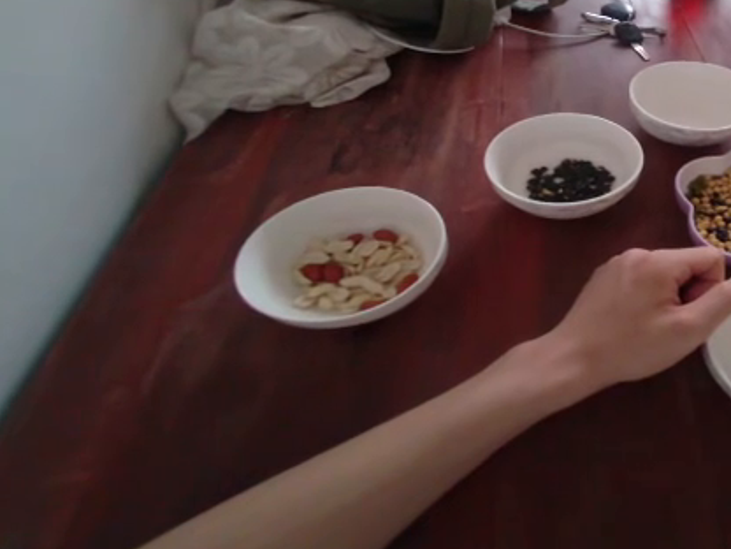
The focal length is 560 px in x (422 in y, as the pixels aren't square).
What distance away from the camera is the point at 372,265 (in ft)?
1.42

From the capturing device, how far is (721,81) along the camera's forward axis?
1.277ft

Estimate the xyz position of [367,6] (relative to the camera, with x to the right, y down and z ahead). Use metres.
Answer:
(-0.021, -0.332, 0.530)

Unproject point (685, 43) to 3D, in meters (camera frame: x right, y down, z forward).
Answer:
(0.325, -0.325, 0.509)

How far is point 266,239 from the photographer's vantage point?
0.42m

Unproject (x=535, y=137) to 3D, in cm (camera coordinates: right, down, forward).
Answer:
(11.2, -12.8, 41.3)

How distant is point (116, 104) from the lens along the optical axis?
1.755 feet

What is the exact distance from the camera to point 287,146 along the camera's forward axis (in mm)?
542

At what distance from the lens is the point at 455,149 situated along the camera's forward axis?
493mm

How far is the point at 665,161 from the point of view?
43.6cm

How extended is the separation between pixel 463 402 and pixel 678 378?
0.13 meters

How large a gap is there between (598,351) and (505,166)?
0.642ft

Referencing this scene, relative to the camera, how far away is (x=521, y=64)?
1.762ft

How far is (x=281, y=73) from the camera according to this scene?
0.54 meters

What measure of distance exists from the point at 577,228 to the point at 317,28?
346mm
